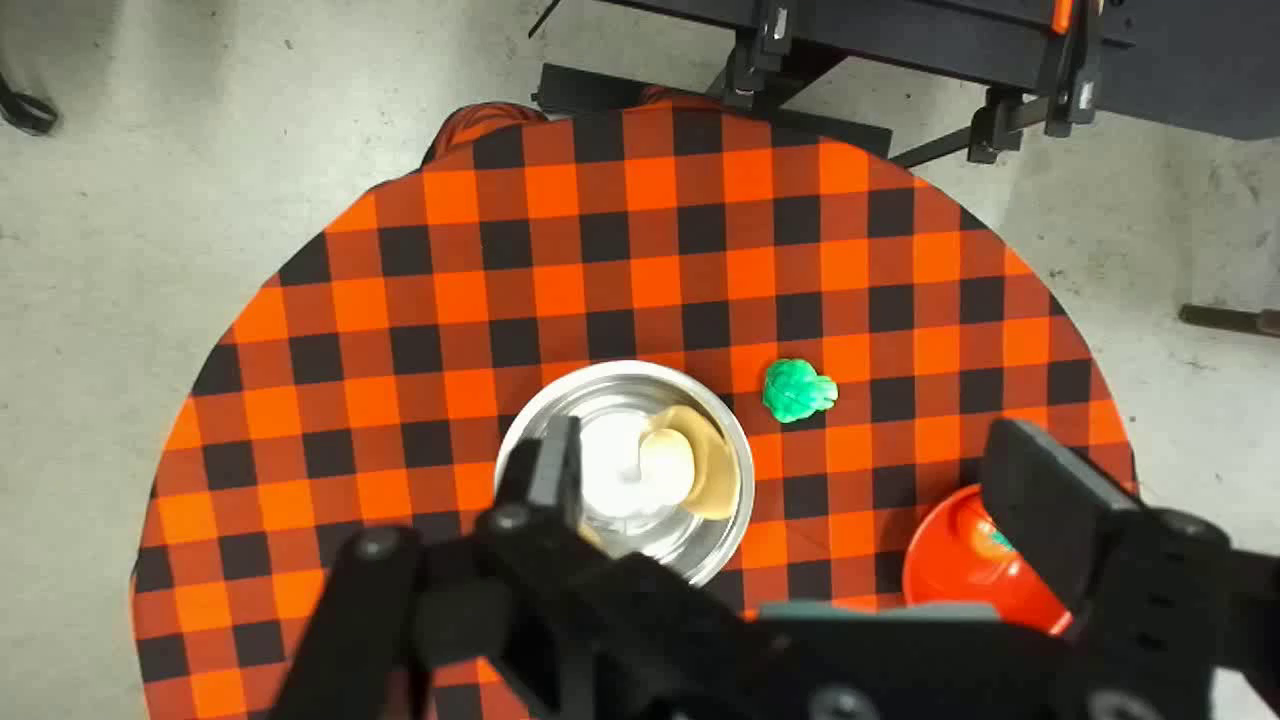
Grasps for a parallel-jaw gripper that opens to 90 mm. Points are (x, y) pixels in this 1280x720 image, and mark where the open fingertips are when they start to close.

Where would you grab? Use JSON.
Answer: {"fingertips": [[782, 429], [804, 349]]}

